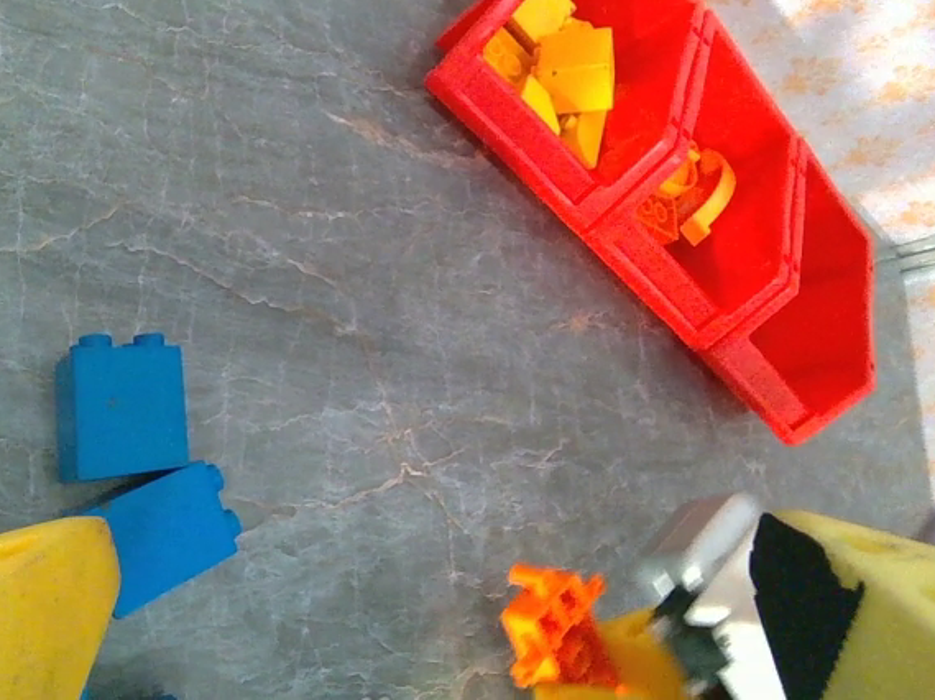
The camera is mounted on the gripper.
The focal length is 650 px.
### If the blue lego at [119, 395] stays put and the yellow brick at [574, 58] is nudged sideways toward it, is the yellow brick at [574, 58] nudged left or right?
left

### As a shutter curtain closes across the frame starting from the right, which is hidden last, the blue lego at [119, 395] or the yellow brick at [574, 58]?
the blue lego

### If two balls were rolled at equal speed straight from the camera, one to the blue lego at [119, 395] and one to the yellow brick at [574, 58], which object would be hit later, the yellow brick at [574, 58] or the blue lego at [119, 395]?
the yellow brick

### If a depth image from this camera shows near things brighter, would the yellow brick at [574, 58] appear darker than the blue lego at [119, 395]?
yes

